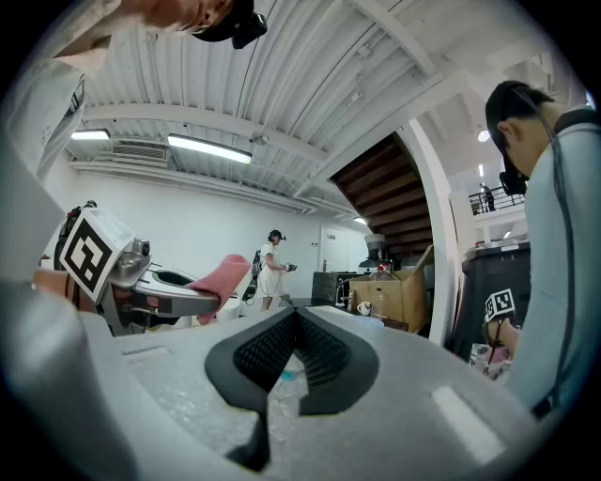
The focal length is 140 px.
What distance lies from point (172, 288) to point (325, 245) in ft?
12.70

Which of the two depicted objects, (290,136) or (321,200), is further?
(321,200)

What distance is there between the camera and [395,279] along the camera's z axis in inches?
44.91

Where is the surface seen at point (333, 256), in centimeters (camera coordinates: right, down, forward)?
(101.3, 52.7, 395.6)

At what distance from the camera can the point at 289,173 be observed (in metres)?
2.61

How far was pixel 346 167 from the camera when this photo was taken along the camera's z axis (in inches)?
85.10

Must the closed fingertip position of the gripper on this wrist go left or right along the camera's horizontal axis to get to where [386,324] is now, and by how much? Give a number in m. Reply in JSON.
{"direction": "right", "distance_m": 0.581}

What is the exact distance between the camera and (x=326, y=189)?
8.610 ft

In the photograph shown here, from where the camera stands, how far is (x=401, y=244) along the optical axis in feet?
8.67

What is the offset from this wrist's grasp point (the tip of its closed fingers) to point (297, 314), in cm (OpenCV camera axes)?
(0.6, 0.4, -0.9)

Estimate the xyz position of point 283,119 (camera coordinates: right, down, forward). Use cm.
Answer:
(-19.5, -152.0, 152.0)

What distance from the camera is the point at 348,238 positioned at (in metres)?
4.30

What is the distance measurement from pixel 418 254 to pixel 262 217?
11.259 ft

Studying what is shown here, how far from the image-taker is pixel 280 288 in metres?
2.02

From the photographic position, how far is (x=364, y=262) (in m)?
2.30

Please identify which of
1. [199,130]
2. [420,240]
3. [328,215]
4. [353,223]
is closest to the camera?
[199,130]

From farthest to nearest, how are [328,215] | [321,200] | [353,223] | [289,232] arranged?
[353,223] > [328,215] > [289,232] > [321,200]

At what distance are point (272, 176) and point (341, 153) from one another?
59.94 inches

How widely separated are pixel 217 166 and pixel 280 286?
8.344 ft

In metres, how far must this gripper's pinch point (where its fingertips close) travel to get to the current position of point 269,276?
1.99

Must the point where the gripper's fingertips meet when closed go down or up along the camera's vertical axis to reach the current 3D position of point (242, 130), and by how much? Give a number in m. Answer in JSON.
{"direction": "up", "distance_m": 1.396}

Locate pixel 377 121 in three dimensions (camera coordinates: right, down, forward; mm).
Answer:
(843, -1227, 1137)

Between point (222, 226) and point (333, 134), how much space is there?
2635 mm

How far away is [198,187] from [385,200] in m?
3.64

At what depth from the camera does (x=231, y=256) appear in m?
0.20

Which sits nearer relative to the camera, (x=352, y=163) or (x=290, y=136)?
(x=290, y=136)

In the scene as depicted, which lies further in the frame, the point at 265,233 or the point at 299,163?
the point at 265,233
